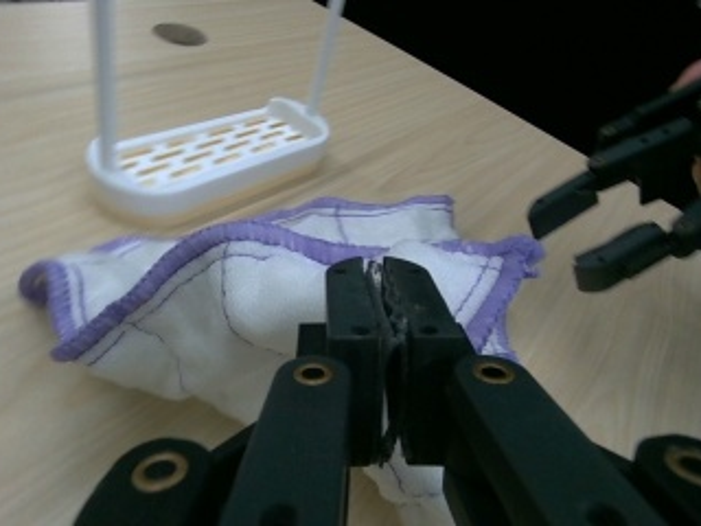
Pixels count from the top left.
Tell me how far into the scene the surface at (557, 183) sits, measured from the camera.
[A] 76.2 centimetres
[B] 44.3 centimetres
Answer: B
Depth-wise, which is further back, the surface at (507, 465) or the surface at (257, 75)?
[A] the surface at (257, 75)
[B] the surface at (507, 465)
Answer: A
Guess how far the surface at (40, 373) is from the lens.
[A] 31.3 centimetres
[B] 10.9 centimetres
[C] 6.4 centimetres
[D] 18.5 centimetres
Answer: D
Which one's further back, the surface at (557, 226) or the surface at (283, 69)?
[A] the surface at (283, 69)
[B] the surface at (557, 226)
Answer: A
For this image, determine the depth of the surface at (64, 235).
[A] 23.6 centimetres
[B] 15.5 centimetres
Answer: A
